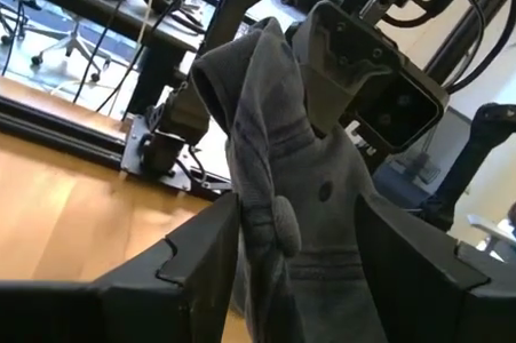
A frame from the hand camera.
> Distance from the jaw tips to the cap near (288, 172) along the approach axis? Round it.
about 0.03 m
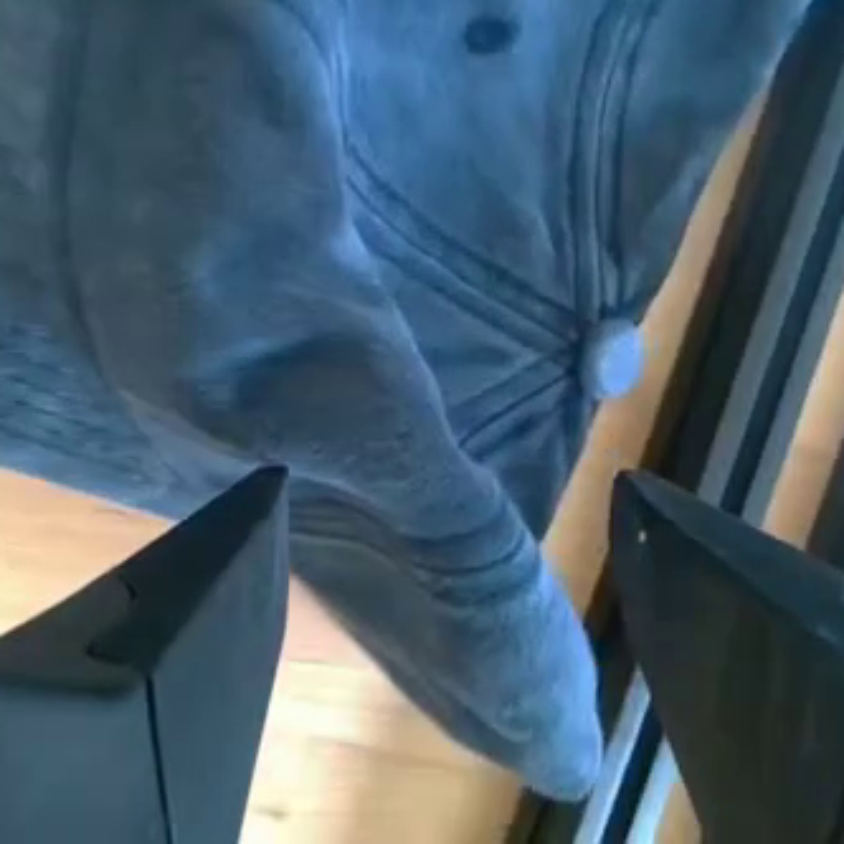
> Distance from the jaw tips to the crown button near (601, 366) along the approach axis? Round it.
about 0.06 m
